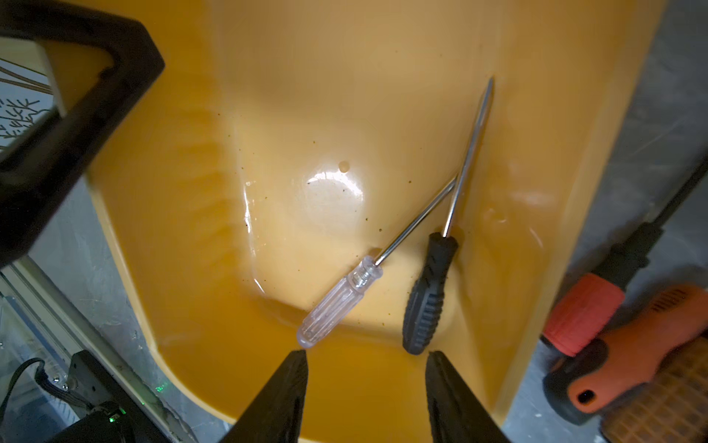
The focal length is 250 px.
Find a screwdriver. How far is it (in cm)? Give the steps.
Position in the image: (343, 297)
Opposite edges: (299, 344), (455, 177)
Apparent size = √((455 − 299)² + (344 − 177)²) = 229 px
Real size ≈ 13.3 cm
Distance from the camera = focal length × real size ÷ apparent size = 250 × 13.3 ÷ 229 = 14.5 cm
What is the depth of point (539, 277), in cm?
7.9
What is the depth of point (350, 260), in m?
0.156
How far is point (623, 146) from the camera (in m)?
0.123
